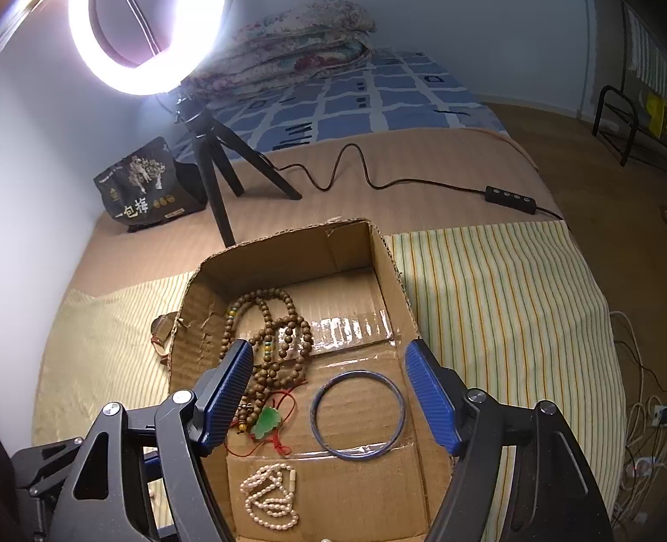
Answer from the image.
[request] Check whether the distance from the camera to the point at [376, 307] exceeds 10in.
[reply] nope
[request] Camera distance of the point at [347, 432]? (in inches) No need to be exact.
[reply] roughly 7in
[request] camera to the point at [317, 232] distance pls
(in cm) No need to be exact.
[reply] roughly 21cm
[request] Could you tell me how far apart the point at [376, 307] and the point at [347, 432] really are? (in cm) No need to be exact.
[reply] roughly 10cm
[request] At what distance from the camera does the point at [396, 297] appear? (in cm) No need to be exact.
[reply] roughly 18cm
